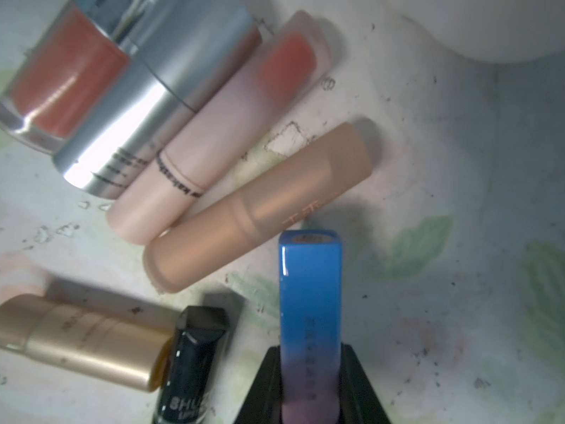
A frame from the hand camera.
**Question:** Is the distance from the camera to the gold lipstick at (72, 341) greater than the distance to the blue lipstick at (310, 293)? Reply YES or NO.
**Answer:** YES

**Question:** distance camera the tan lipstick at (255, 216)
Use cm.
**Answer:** ~8.2 cm

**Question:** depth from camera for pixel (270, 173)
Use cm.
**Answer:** ~8.4 cm

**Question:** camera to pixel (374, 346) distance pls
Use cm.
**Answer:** ~10.0 cm

